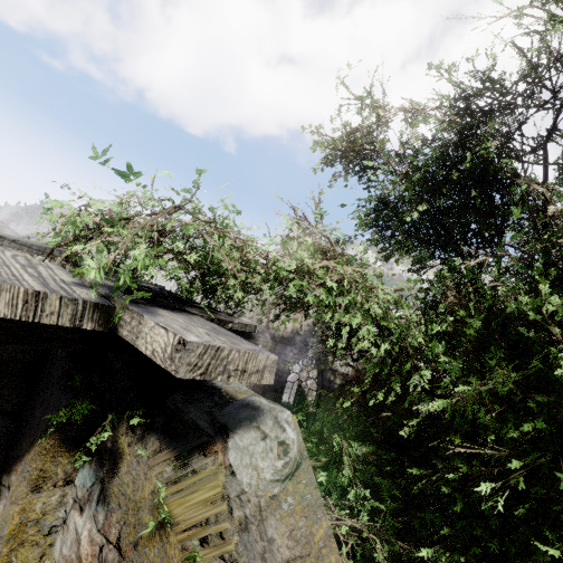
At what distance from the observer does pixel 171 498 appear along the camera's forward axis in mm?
2130

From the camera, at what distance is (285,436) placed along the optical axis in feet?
7.04

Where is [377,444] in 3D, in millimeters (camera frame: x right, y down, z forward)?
(1451, 2459, 5243)

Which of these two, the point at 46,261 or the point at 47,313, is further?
the point at 46,261

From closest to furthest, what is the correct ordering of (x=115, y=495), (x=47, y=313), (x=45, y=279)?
1. (x=47, y=313)
2. (x=45, y=279)
3. (x=115, y=495)

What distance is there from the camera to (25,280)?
174 centimetres

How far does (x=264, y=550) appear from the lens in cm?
188

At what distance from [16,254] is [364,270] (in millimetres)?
3245

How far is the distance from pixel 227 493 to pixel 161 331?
1.02 meters

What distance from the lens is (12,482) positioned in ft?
8.71

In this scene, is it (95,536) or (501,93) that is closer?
(95,536)

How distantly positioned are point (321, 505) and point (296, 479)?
0.73ft

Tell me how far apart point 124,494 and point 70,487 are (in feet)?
2.70

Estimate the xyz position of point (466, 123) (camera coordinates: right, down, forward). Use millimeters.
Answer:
(2237, -1896, 4258)

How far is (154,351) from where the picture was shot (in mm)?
1588

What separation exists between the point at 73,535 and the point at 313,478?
1910 millimetres

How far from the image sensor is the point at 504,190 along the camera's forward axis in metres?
4.46

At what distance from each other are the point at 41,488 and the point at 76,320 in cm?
166

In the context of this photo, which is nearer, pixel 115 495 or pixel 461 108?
pixel 115 495

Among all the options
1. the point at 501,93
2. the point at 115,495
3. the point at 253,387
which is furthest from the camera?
the point at 253,387

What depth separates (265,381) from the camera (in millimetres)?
1788

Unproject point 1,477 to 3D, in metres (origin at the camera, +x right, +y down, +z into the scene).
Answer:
(-2.11, 1.49, 2.77)

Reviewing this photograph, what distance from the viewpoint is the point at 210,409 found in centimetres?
234
